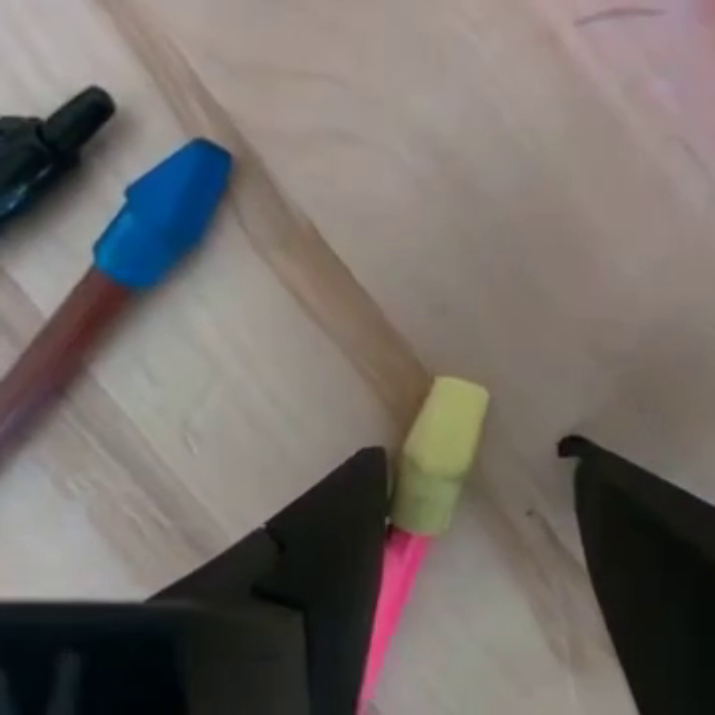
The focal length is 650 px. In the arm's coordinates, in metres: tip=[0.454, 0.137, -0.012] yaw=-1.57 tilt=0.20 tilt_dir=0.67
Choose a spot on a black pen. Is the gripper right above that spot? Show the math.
Black pen: pixel (6, 159)
Spot straight below the gripper: (480, 470)
Offset right in the image: about -0.063 m
Offset up in the image: about 0.049 m
Image right, in the arm's axes = (cos(yaw), sin(yaw)) = (cos(-1.57), sin(-1.57)) = (0.001, -1.000)
Image up, in the arm's axes = (-sin(yaw), cos(yaw)) = (1.000, 0.001)
Move = offset right * image right + offset up * image up = -0.063 * (0.001, -1.000) + 0.049 * (1.000, 0.001) = (0.049, 0.063) m
New position = tip + move = (0.454, 0.137) + (0.049, 0.063) = (0.503, 0.200) m
Distance to move = sqrt(0.049^2 + 0.063^2) = 0.080 m
Lined up (within 0.02 m)? 0.080 >= 0.02, so no
